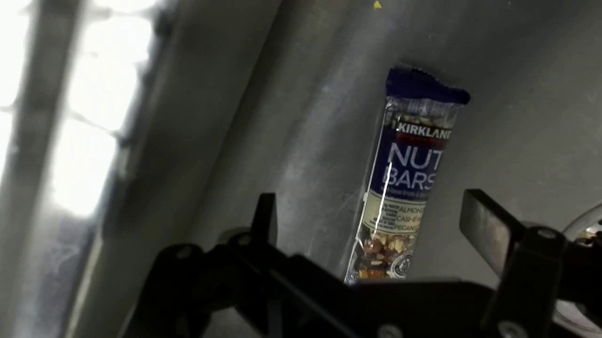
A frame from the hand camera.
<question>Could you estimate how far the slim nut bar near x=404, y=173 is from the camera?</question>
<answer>about 19.6 centimetres</answer>
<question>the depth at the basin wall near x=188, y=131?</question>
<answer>about 12.7 centimetres</answer>
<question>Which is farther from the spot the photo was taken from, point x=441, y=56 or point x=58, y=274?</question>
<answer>point x=441, y=56</answer>
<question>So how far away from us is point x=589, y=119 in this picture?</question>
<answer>about 19.8 centimetres</answer>
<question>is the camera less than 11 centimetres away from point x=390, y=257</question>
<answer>nope</answer>
